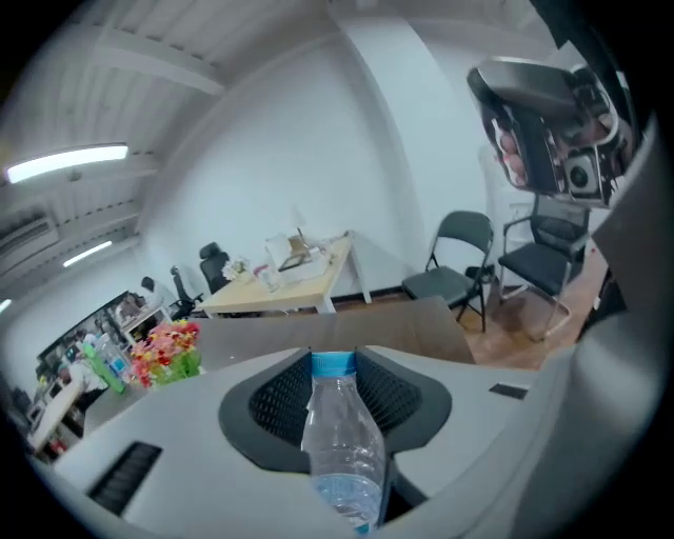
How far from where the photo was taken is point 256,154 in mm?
1377

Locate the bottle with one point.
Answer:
(342, 453)

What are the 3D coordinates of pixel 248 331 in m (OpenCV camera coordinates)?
(-0.272, 0.203, 0.449)

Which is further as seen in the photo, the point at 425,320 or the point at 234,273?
the point at 234,273

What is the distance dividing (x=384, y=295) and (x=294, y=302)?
1.329 metres

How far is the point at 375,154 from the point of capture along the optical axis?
3.954 feet

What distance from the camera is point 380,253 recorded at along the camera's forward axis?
1.558 m

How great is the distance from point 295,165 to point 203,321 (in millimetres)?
1489

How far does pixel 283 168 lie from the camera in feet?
4.610

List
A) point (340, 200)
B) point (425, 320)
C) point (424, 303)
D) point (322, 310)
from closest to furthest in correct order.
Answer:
1. point (425, 320)
2. point (424, 303)
3. point (322, 310)
4. point (340, 200)

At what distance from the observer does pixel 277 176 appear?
144.9cm

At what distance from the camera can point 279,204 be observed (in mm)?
1572

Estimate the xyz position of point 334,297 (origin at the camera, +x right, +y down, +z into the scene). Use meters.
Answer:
(0.005, 0.358, 1.863)

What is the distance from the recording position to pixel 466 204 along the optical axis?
3.170ft

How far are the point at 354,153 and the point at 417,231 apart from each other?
92.6cm

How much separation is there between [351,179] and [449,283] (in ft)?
3.839

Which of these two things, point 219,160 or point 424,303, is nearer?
point 424,303

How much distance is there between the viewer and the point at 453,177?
0.914 meters
